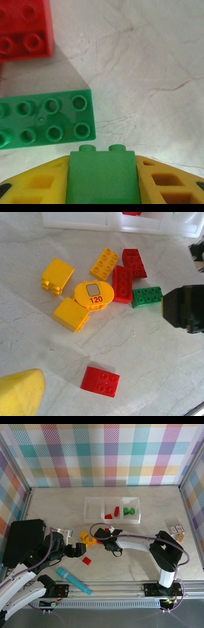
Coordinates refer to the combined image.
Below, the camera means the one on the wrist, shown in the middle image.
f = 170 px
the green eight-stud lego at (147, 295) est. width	3 centimetres
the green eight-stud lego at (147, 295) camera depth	31 centimetres
